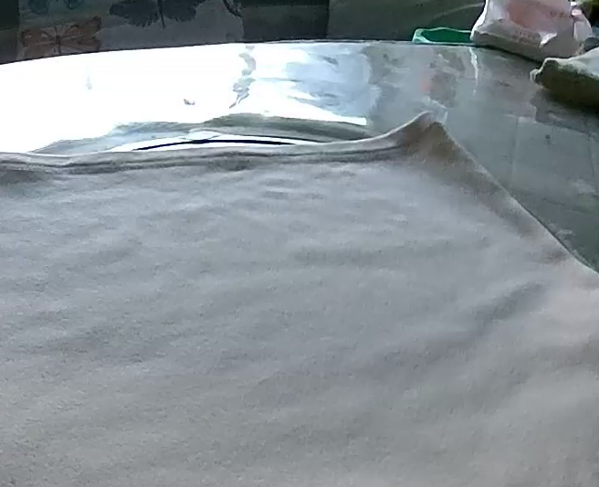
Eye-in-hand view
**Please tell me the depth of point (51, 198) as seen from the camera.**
11.9in.

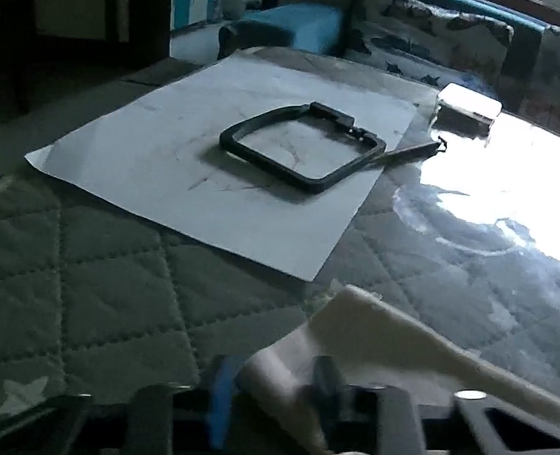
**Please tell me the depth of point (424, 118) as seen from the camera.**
16.6in.

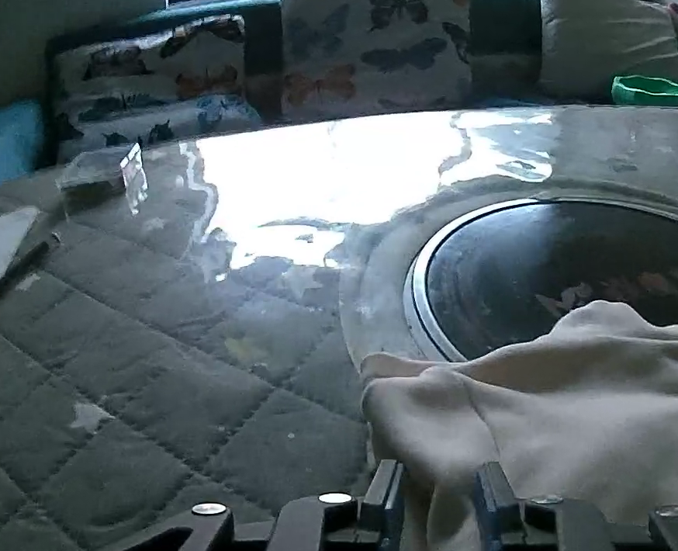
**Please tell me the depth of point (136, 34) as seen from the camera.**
65.5in.

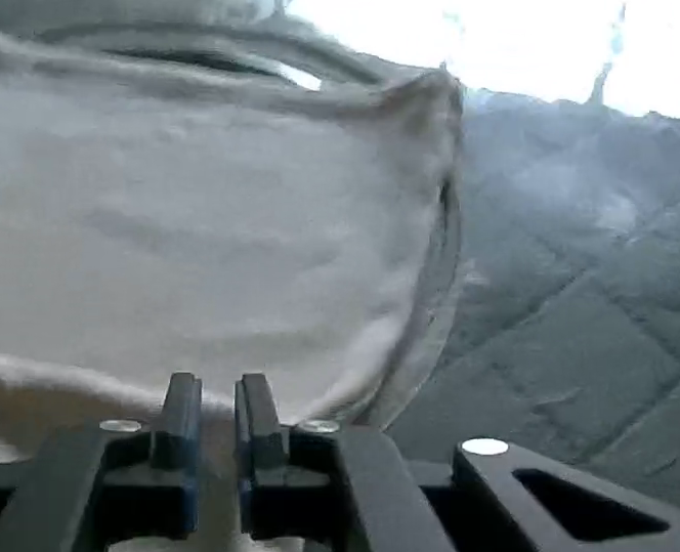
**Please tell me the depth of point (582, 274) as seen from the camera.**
10.4in.

